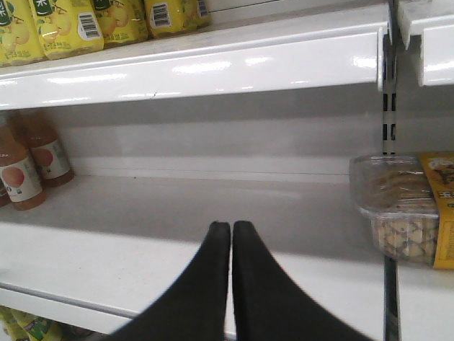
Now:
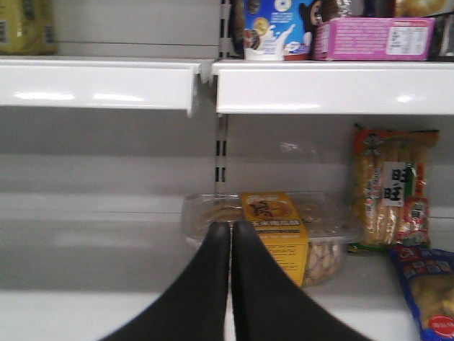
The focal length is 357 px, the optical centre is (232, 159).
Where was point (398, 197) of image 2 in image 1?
out of view
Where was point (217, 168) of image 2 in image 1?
[385, 125]
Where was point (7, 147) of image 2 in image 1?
[178, 119]
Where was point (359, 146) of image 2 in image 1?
out of view
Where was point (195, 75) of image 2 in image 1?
[383, 37]
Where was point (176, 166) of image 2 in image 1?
[336, 126]
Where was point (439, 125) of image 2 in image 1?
out of view
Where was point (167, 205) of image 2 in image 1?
[328, 167]
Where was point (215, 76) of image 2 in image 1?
[414, 37]
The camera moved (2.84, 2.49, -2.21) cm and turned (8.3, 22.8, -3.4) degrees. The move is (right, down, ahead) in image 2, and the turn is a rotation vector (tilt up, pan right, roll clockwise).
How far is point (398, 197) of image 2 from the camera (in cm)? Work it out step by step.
In image 1: out of view, so can't triangulate
Estimated depth: about 56.8 cm
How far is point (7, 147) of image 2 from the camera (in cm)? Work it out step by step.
In image 1: (178, 119)
Lens distortion: small
Without the rotation = (178, 119) rotated by (-8.3, -22.8, 3.4) degrees = (16, 161)
Parallax in y = 161 - 147 = 14 px
Pixels from centre = 161 - 159 = 2 px
Depth = (focal length * move down - pixels from centre * move ahead) / parallax = (357 * 2.49 - 2 * (-2.21)) / 14 = (888.93 - (-4.42)) / 14 = 893.35 / 14 = 63.8 cm
